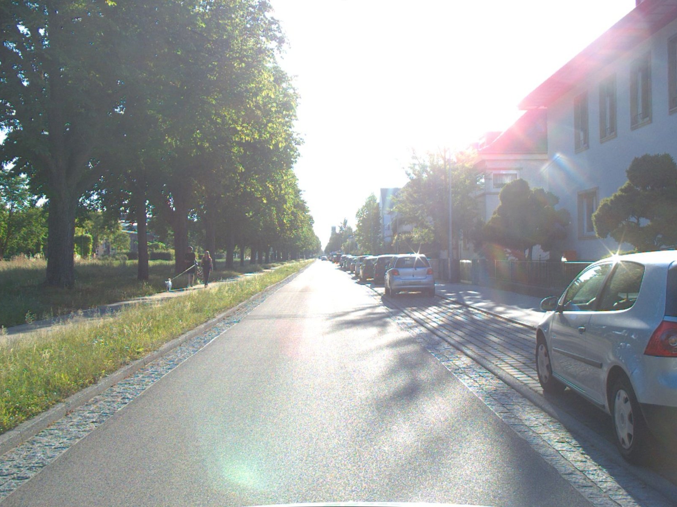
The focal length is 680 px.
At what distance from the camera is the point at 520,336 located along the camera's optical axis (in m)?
12.5

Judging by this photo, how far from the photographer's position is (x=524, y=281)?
23.6m

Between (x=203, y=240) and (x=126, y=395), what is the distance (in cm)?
5628

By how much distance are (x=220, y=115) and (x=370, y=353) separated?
66.2 ft

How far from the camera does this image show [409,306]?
67.9ft

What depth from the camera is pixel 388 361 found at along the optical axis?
9.67 m

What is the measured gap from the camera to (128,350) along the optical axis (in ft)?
32.8

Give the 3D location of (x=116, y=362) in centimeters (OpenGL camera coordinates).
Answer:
(-294, -138, -909)

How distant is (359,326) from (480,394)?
7400mm

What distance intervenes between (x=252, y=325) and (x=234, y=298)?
6794mm

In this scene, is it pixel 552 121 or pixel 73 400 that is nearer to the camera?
pixel 73 400

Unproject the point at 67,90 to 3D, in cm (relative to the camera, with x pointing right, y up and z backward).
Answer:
(-778, 446, -1959)

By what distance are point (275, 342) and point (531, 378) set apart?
501cm

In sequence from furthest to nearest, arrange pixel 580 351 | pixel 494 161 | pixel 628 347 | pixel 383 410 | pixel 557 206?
pixel 494 161 > pixel 557 206 > pixel 383 410 > pixel 580 351 > pixel 628 347

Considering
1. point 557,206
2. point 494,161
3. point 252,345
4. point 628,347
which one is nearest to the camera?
point 628,347

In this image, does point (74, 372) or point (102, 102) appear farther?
point (102, 102)

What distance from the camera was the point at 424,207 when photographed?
130 ft

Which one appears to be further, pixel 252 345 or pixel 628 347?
pixel 252 345

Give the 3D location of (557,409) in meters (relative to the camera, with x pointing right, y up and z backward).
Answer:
(2.15, -1.46, -6.72)

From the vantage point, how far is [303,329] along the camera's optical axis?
14114mm

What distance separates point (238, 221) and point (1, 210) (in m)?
22.0

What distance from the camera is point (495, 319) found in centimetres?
1593

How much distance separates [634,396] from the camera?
16.3 ft
